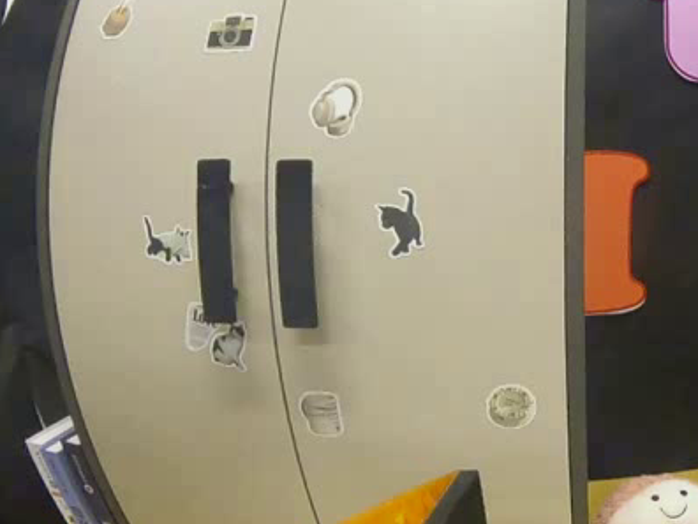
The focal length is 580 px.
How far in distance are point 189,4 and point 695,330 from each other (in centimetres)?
101.9

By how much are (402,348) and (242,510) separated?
0.290m

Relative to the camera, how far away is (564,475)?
48.6 centimetres

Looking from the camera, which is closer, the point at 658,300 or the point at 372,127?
the point at 372,127

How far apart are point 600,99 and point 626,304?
433 mm

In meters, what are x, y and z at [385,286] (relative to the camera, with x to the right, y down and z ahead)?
(0.031, 0.024, 0.495)

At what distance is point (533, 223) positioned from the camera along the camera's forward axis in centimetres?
46.3

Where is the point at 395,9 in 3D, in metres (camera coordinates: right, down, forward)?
(0.024, -0.256, 0.470)

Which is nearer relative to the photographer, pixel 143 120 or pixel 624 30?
pixel 143 120

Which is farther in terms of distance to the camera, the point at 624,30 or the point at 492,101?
the point at 624,30

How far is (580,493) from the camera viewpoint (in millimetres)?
486

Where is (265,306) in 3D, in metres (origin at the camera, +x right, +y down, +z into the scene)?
(-0.080, 0.045, 0.521)

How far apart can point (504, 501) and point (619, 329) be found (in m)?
0.572

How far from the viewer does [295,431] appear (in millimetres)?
531

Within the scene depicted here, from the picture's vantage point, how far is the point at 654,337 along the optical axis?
0.921m

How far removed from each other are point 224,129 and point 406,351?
28.2cm

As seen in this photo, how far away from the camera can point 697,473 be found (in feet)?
2.888

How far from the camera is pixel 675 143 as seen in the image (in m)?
0.879

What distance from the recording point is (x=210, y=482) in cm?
56.6

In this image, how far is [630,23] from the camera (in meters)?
0.873

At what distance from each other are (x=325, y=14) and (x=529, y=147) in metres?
0.240
